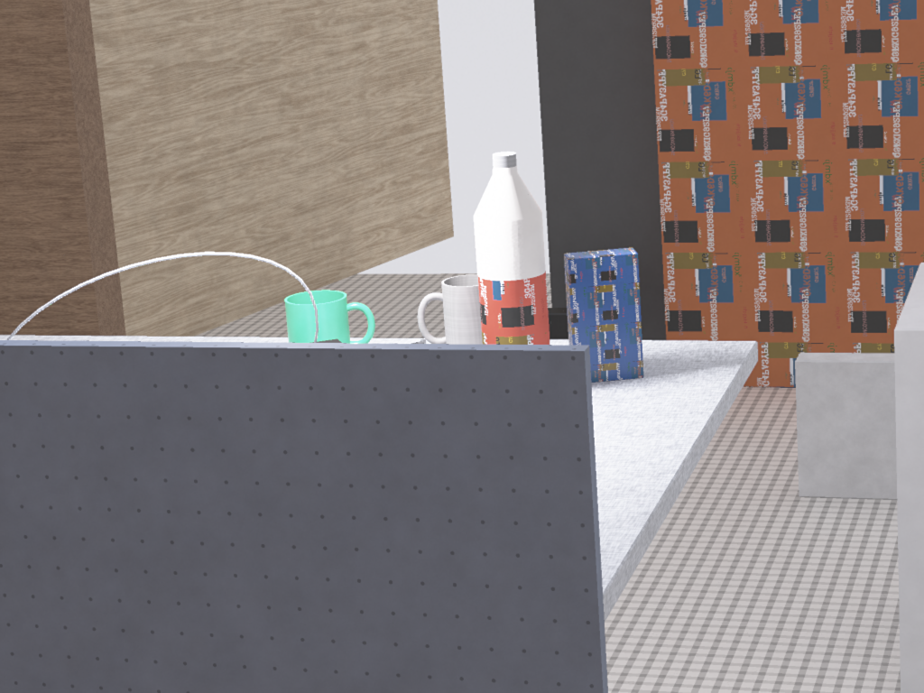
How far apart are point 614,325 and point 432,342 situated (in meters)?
0.298

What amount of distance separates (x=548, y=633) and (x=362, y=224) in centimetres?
586.0

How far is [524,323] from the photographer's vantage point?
109.82 inches

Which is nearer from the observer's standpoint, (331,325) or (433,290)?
(331,325)

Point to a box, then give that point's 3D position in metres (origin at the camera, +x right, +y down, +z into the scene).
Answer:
(605, 311), at (0.188, -0.045, 2.831)

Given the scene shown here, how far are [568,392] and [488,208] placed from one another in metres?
0.796

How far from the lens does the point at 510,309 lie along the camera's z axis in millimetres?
2783

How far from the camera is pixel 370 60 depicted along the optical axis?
7.833 meters

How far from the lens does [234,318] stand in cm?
729.0

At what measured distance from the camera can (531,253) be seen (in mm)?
2774

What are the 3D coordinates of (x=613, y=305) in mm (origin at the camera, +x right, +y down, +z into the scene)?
(197, -54, 2830)

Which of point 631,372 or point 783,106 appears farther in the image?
point 783,106

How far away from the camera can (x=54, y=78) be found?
6027mm

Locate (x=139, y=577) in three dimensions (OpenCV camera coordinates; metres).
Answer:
(-0.325, 0.232, 2.187)

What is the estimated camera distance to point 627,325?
111.75 inches

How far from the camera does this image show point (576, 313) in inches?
111.34

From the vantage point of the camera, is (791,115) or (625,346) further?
(791,115)

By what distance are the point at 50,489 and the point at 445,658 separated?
0.436 metres
